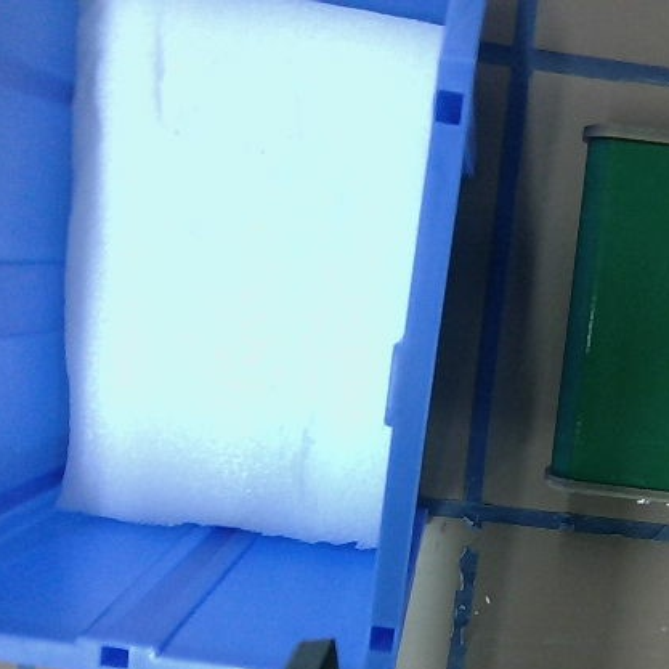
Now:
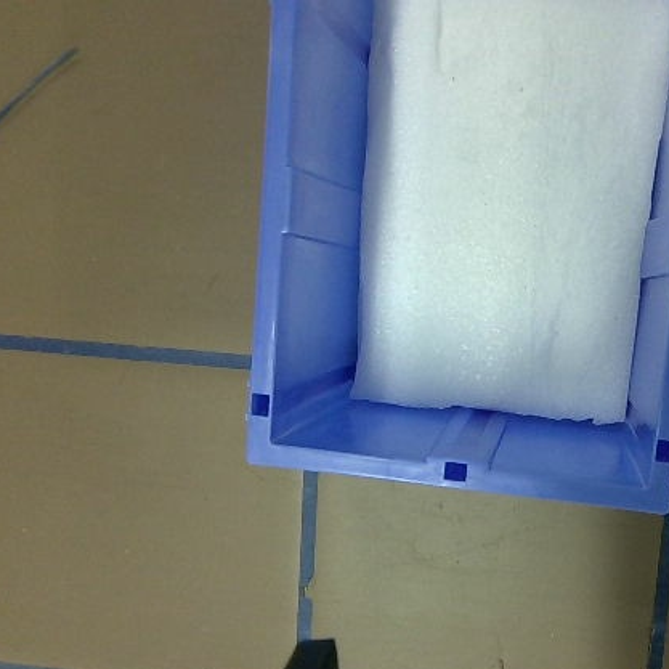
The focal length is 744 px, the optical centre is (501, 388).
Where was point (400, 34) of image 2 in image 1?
[114, 72]
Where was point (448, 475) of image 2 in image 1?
[105, 661]
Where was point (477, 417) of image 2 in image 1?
[212, 539]
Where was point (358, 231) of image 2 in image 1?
[62, 312]
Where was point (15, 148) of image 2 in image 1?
out of view
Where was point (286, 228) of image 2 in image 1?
out of view
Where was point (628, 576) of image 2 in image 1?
out of view
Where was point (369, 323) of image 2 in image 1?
[79, 423]
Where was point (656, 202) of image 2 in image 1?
hidden
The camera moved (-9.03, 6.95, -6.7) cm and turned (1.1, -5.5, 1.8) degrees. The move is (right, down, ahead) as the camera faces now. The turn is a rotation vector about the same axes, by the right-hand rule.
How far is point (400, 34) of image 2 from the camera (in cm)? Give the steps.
In image 1: (114, 72)
Lens distortion: small
Corrected for the turn = (114, 72) rotated by (-1.1, 5.5, -1.8) degrees = (194, 113)
Shift in x = 194 - 400 = -206 px
Pixels from centre = 194 - 501 = -307 px
Depth = (focal length * move right - pixels from centre * move ahead) / shift = (744 * (-9.03) - (-307) * (-6.7)) / (-206) = (-6718.32 - 2056.9) / (-206) = -8775.22 / (-206) = 42.6 cm
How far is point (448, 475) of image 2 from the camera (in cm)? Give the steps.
In image 1: (105, 661)
Lens distortion: small
Corrected for the turn = (105, 661) rotated by (-1.1, 5.5, -1.8) degrees = (198, 676)
Shift in x = 198 - 448 = -250 px
Pixels from centre = 198 - 501 = -303 px
Depth = (focal length * move right - pixels from centre * move ahead) / shift = (744 * (-9.03) - (-303) * (-6.7)) / (-250) = (-6718.32 - 2030.1) / (-250) = -8748.42 / (-250) = 35.0 cm
